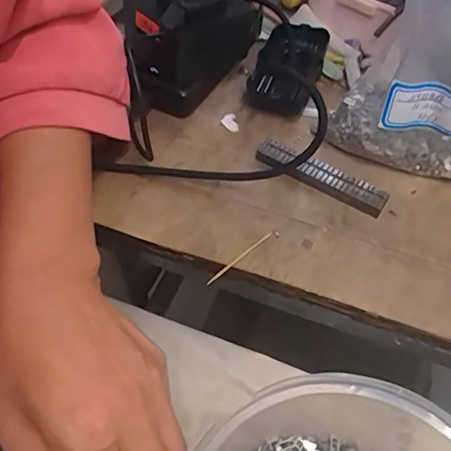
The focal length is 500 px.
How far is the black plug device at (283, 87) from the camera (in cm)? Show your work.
Edge pixels: (306, 24), (269, 113)
True span ≈ 8.2 cm
Apparent span = √((306 - 269)² + (113 - 24)²) = 96 px
Distance = focal length · true span / apparent span = 500 · 8.2 / 96 = 42.7 cm
